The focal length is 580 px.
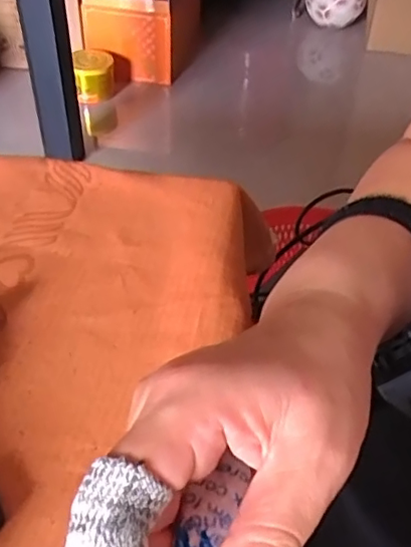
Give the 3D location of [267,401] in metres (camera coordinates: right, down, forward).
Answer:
(0.019, 0.039, 0.172)

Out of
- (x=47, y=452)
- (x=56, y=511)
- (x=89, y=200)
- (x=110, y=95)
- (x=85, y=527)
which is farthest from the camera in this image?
(x=110, y=95)

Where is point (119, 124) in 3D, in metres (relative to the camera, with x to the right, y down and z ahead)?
(-0.255, -0.438, 1.705)

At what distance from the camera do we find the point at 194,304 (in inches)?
14.32

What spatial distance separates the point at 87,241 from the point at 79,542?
0.29 metres

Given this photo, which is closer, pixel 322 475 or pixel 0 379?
pixel 322 475

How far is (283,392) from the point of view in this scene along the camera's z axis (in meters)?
0.17

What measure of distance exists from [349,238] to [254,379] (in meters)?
0.12

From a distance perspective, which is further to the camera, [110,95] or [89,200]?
[110,95]

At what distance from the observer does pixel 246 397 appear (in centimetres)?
17.0

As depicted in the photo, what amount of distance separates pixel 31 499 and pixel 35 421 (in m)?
0.04

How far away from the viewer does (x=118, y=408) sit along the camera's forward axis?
0.31 metres

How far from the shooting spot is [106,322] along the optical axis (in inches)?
14.11

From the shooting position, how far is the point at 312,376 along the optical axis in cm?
18.2

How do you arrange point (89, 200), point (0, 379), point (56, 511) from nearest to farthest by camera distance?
point (56, 511), point (0, 379), point (89, 200)

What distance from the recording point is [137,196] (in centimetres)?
45.4

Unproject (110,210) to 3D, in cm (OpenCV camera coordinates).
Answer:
(-7.3, -4.8, 43.8)

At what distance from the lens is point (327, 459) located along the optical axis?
170 mm

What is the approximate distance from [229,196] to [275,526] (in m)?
0.32

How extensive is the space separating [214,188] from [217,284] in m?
0.11

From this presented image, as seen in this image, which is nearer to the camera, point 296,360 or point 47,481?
point 296,360

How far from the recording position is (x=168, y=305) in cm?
36.8

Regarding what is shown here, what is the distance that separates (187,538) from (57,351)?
0.19 metres
